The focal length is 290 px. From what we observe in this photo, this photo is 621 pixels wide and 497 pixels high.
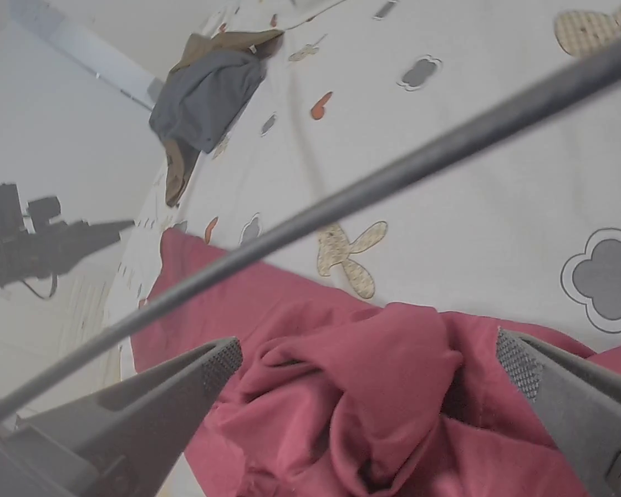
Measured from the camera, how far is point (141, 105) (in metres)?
2.593

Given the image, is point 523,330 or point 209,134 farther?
point 209,134

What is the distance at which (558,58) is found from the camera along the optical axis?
0.124 meters

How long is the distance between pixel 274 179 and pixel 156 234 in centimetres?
52.0

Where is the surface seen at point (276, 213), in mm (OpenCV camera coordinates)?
(-37, -37, 315)

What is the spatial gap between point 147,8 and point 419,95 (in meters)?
1.907

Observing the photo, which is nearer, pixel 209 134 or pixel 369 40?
pixel 369 40

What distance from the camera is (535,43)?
0.139 meters

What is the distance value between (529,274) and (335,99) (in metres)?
0.288

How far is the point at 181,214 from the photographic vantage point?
58.1 centimetres

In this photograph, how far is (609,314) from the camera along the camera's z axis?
8.6cm

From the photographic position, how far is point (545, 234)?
0.385 feet

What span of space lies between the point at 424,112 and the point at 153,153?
3.229 m

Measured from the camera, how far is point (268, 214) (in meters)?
0.330

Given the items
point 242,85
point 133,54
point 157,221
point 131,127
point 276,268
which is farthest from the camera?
point 131,127

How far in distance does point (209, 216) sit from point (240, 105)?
273mm

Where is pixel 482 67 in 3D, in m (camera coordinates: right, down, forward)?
(0.133, -0.142, 0.172)

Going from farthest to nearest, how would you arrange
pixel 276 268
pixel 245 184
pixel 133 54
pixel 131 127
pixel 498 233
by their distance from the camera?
pixel 131 127 → pixel 133 54 → pixel 245 184 → pixel 276 268 → pixel 498 233

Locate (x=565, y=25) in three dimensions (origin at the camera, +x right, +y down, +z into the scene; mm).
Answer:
(188, -165, 120)

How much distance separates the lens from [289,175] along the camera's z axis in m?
0.326

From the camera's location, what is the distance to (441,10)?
22.7 centimetres

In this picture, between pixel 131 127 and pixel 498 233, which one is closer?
pixel 498 233

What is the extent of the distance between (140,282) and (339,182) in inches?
25.98
